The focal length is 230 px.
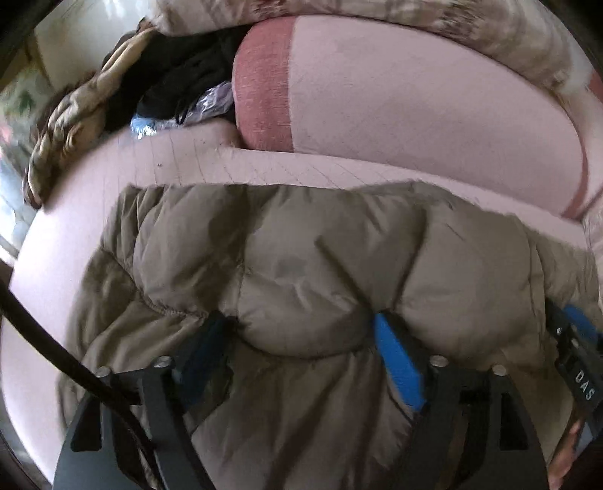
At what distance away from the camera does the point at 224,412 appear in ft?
0.262

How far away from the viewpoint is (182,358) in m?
0.067

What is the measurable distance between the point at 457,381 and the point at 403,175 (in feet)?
1.008

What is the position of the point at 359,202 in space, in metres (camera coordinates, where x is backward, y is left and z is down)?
(-0.113, -0.029, -0.025)

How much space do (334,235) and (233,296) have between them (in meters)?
0.057

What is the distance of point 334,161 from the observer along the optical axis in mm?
312

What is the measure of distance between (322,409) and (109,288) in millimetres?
139

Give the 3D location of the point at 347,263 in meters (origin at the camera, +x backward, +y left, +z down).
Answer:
(-0.104, -0.021, 0.005)

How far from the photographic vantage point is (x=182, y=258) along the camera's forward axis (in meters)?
0.108

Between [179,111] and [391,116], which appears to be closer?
[391,116]

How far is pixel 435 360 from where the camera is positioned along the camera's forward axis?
0.066m

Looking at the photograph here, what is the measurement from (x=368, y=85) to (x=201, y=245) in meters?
0.282

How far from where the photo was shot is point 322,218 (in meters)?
0.108

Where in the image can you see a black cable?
[56, 350]

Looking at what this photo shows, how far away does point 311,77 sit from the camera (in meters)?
0.240

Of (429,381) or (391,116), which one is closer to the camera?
(429,381)

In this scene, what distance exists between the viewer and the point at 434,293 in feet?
0.314

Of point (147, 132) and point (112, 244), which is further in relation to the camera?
point (147, 132)
